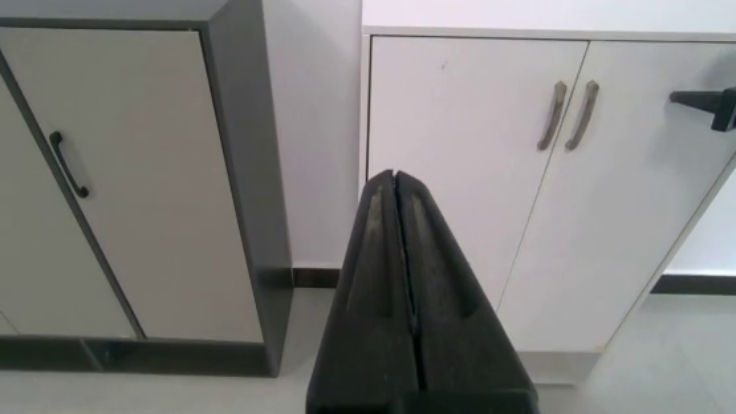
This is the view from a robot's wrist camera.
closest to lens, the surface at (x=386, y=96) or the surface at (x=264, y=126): the surface at (x=386, y=96)
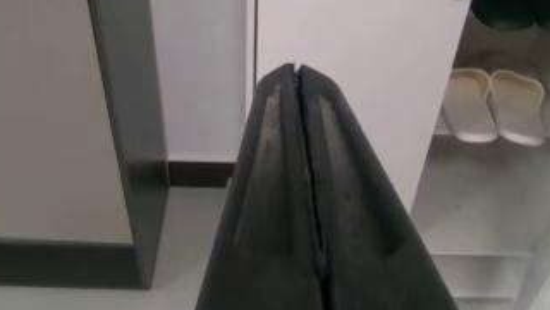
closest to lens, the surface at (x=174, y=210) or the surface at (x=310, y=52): the surface at (x=310, y=52)
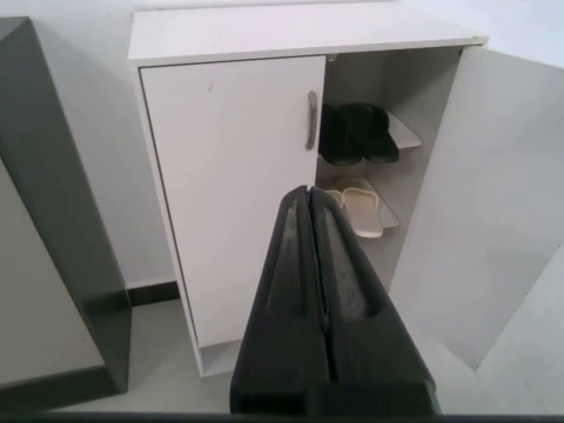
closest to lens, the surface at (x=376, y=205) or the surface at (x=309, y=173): the surface at (x=309, y=173)
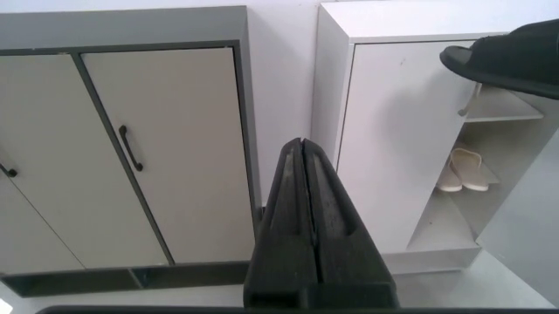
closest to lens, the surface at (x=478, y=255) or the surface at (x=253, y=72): the surface at (x=253, y=72)
